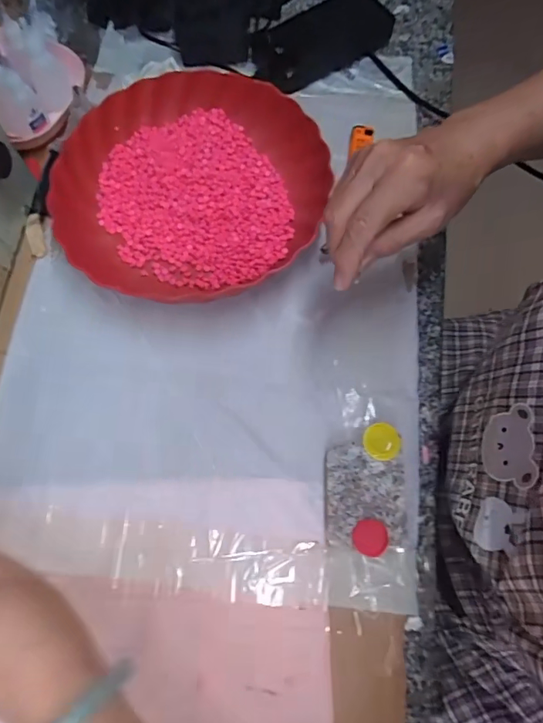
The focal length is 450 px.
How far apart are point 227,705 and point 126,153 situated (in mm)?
477

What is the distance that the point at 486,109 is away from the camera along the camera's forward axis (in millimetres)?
321

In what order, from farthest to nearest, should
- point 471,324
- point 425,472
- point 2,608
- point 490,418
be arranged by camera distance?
point 471,324, point 425,472, point 490,418, point 2,608

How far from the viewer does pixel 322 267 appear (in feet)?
1.405

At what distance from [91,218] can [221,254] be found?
0.132 meters

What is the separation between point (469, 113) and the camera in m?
0.321

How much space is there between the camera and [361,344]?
0.410 meters

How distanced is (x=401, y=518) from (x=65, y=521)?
0.258 meters

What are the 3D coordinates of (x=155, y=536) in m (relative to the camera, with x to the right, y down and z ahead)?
(-0.090, 0.135, 0.347)

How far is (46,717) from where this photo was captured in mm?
215

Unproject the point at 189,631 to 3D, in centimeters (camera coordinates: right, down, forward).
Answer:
(-6.0, 19.7, 32.8)

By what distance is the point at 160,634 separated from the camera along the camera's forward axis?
1.071ft

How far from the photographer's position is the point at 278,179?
448mm

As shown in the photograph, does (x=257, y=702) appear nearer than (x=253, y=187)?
Yes

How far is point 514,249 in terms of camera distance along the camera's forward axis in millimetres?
719

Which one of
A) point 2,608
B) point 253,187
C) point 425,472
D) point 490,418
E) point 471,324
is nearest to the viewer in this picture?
point 2,608

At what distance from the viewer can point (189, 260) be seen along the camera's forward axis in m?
0.420

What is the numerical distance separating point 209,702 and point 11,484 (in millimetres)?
217

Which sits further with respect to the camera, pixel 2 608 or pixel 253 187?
pixel 253 187

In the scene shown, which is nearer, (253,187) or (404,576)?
(404,576)

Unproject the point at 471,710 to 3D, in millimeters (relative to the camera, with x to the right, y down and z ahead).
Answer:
(190, 331, 425)

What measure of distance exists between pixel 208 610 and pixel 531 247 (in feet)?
2.294

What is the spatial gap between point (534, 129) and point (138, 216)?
334mm
